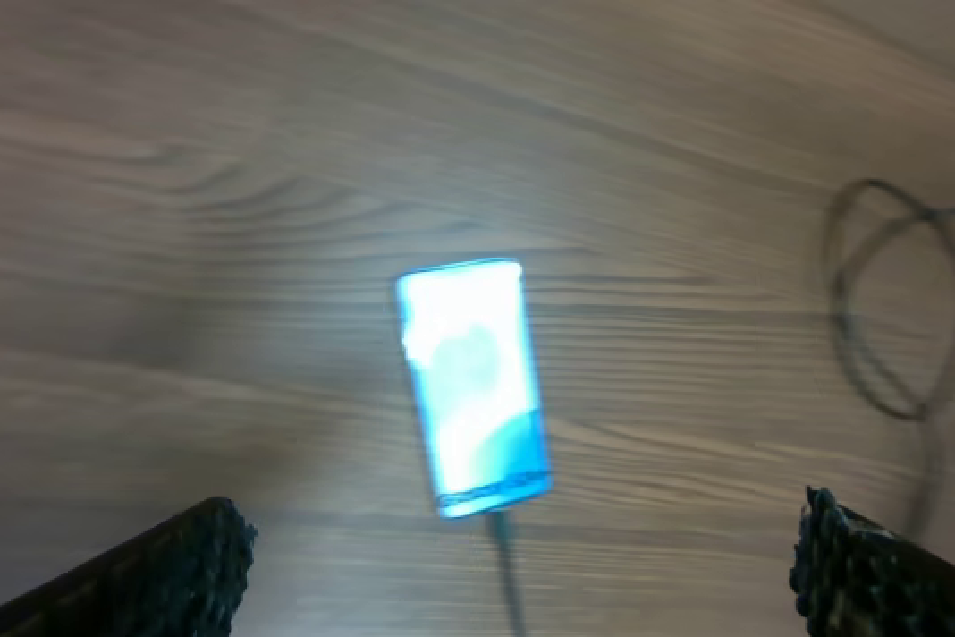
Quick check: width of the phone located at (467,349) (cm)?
7.8 centimeters.

